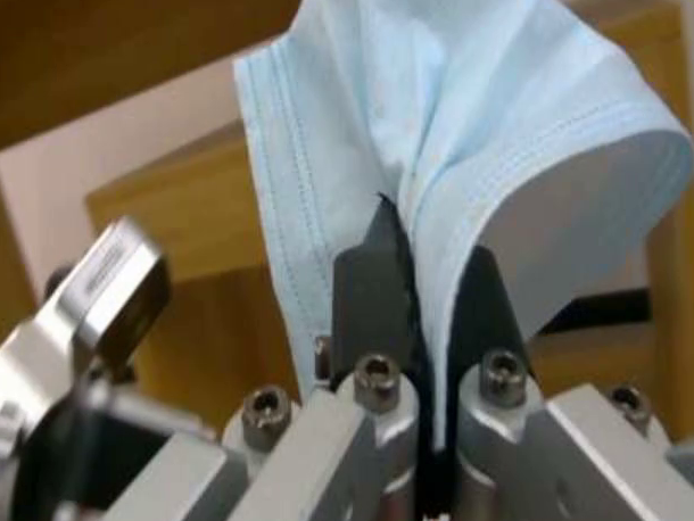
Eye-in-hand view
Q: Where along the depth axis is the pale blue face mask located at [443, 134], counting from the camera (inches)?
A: 5.6 in or so.
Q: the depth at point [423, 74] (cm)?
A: Point [423, 74] sits about 14.5 cm away.
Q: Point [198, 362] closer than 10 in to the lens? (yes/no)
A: No.
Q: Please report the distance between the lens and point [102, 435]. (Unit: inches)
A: 8.3 in from the camera.
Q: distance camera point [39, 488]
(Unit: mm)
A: Close to 210 mm.
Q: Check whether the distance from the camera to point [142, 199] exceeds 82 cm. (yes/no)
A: No.
